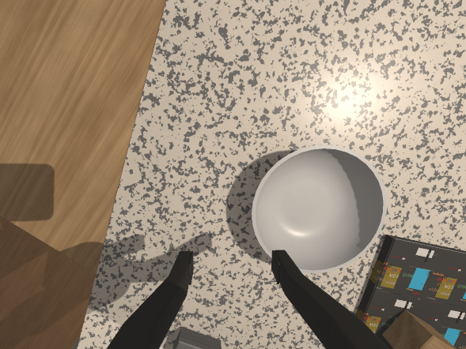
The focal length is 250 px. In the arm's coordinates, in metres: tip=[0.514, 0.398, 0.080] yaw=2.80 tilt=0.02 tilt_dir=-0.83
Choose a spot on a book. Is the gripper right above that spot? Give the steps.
Book: pixel (422, 293)
Spot straight below the gripper: (228, 218)
Offset right in the picture ≈ 0.190 m
Offset up in the picture ≈ -0.074 m
Picture right, in the arm's axes = (cos(yaw), sin(yaw)) = (cos(2.80), sin(2.80)) = (-0.942, 0.335)
Picture up, in the arm's axes = (-sin(yaw), cos(yaw)) = (-0.335, -0.942)
Move = offset right × picture right + offset up × picture up = 0.190 × (-0.942, 0.335) + (-0.074) × (-0.335, -0.942) = (-0.154, 0.133) m
New position = tip + move = (0.514, 0.398) + (-0.154, 0.133) = (0.360, 0.531) m
Length of the move = √((-0.154)² + 0.133²) = 0.203 m
Lined up (within 0.02 m)? 0.203 ≥ 0.02, so no
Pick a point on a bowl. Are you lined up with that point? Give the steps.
Bowl: pixel (320, 208)
Spot straight below the gripper: (228, 218)
Offset right in the picture ≈ 0.086 m
Offset up in the picture ≈ 0.012 m
Picture right, in the arm's axes = (cos(yaw), sin(yaw)) = (cos(2.80), sin(2.80)) = (-0.942, 0.335)
Picture up, in the arm's axes = (-sin(yaw), cos(yaw)) = (-0.335, -0.942)
Move = offset right × picture right + offset up × picture up = 0.086 × (-0.942, 0.335) + 0.012 × (-0.335, -0.942) = (-0.085, 0.018) m
New position = tip + move = (0.514, 0.398) + (-0.085, 0.018) = (0.429, 0.416) m
Length of the move = √((-0.085)² + 0.018²) = 0.087 m
Lined up (within 0.02 m)? 0.087 ≥ 0.02, so no
